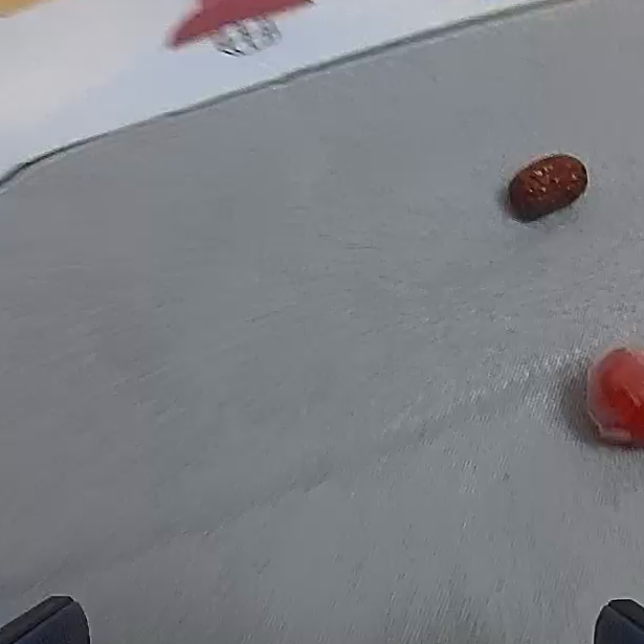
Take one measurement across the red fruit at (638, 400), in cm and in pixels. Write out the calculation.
Real size ≈ 3.0 cm
Edges: (638, 350), (638, 448)
Apparent size = 448 - 350 = 98 px
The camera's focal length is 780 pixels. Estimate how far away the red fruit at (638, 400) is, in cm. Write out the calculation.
Depth = focal length * real size / apparent size = 780 * 3.0 / 98 = 23.9 cm
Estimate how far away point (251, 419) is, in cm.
26.0
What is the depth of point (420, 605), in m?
0.220
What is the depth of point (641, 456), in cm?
23.6
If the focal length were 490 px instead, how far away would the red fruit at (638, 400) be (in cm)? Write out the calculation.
Depth = focal length * real size / apparent size = 490 * 3.0 / 98 = 15.0 cm
